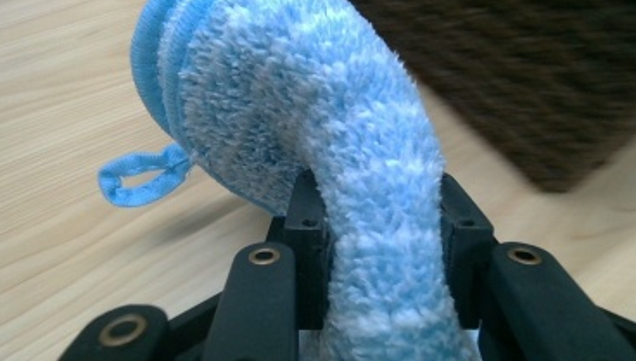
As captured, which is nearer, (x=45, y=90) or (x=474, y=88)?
(x=474, y=88)

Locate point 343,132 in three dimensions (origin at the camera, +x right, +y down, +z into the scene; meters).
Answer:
(0.005, -0.010, 0.078)

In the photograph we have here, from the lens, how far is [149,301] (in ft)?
0.521

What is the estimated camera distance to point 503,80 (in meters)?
0.167

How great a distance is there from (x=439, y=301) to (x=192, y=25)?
3.13 inches

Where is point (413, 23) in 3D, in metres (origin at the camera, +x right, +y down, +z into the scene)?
(0.051, -0.084, 0.197)

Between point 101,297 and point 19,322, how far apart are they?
3.2cm

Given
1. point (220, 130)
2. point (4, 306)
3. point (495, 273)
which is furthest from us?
point (4, 306)

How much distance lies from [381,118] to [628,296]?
0.499 feet

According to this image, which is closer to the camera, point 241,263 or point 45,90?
point 241,263

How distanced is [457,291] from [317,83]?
0.171 feet

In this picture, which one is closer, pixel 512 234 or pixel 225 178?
pixel 225 178

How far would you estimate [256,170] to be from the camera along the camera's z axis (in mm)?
103

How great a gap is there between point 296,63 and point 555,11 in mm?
112

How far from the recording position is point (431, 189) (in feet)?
0.259

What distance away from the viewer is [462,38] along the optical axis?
0.175m

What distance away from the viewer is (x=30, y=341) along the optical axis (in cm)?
15.3

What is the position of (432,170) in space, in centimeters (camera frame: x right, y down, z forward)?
(2.5, -0.2, 8.0)

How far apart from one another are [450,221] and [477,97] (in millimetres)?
132

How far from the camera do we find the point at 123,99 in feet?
0.715

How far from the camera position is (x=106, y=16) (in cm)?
25.7

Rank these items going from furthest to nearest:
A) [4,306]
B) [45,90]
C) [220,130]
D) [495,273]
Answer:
[45,90], [4,306], [220,130], [495,273]

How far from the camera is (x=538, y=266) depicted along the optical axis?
0.221ft
